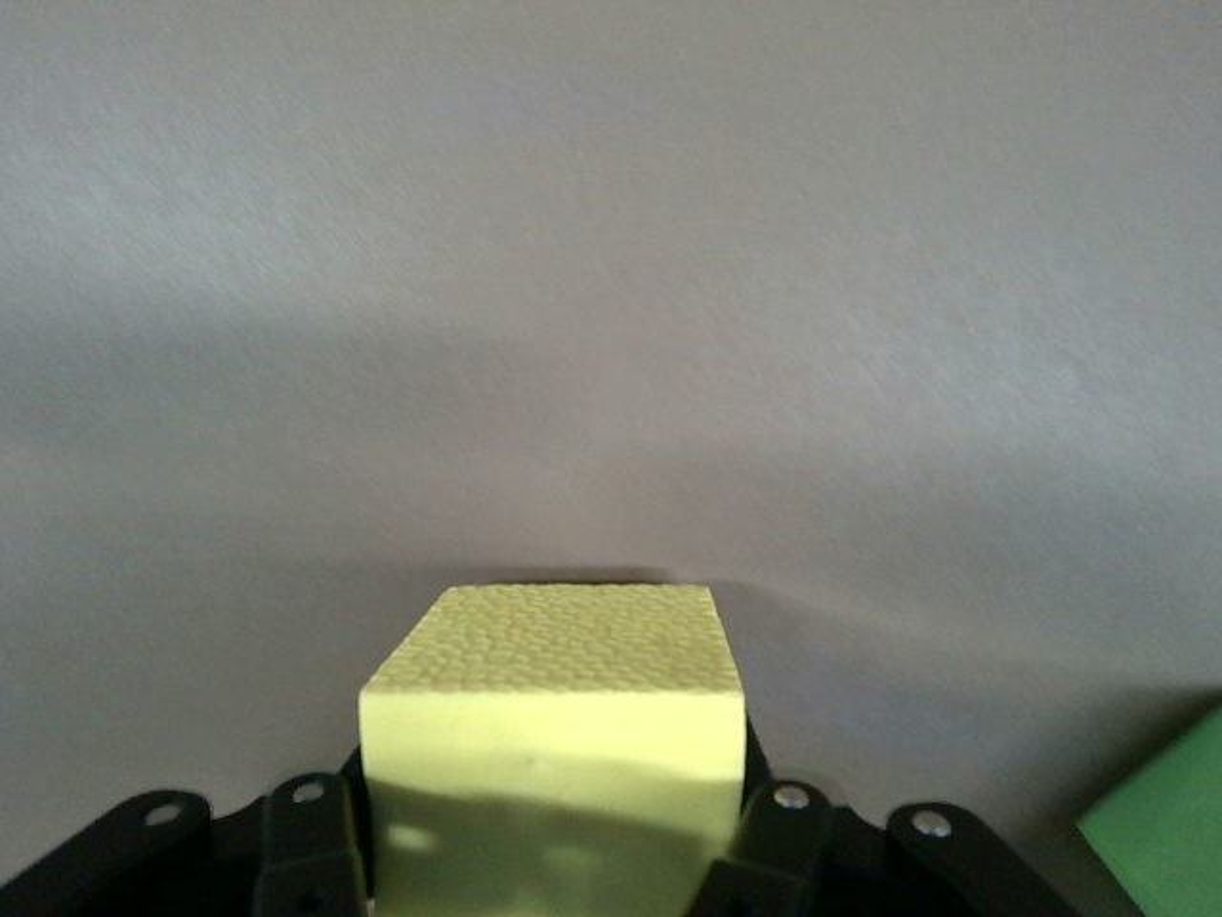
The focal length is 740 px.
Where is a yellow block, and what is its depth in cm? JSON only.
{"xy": [554, 730], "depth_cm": 10.8}
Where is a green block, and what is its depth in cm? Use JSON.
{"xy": [1156, 831], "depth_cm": 17.6}
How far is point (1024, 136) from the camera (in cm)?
16.9
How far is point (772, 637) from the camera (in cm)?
18.6
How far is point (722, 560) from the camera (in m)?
0.183
